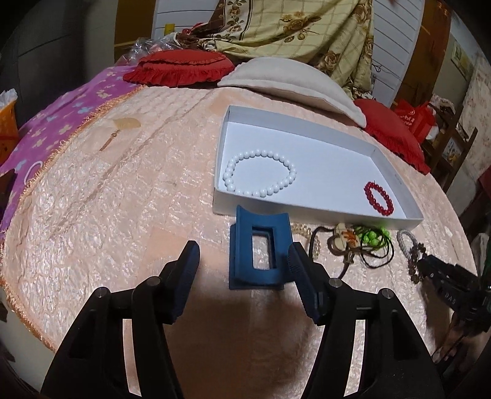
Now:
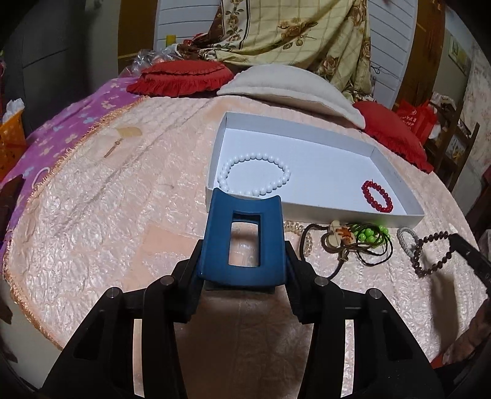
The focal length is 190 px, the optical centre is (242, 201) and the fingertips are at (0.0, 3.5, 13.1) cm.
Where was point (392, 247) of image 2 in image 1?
[393, 250]
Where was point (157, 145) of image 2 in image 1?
[158, 138]
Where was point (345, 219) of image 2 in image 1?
[350, 222]
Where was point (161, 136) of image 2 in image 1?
[161, 129]
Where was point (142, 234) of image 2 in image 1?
[144, 237]
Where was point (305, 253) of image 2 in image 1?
[313, 256]
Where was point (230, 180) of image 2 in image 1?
[236, 179]
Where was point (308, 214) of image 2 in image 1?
[315, 217]
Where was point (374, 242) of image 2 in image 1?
[377, 245]
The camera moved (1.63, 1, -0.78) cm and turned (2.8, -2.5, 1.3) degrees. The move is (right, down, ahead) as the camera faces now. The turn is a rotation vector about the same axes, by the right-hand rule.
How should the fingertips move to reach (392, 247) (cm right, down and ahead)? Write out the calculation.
Match in image 1: (393, 250)
Lens distortion: too large to triangulate
Depth ≈ 17.6 cm
Right of the camera ≈ 18.7 cm
Down from the camera ≈ 5.8 cm
From the fingertips = (right, down, depth) − fingertips = (18.7, 5.8, 17.6) − (0.0, 3.5, 13.1) = (18.7, 2.3, 4.5) cm
Between the fingers? no
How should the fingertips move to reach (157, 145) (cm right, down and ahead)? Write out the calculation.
Match in image 1: (158, 138)
Lens distortion: too large to triangulate
Depth ≈ 25.8 cm
Right of the camera ≈ -12.9 cm
Down from the camera ≈ -8.5 cm
From the fingertips = (right, down, depth) − fingertips = (-12.9, -8.5, 25.8) − (0.0, 3.5, 13.1) = (-12.9, -12.0, 12.7) cm
Between the fingers? no
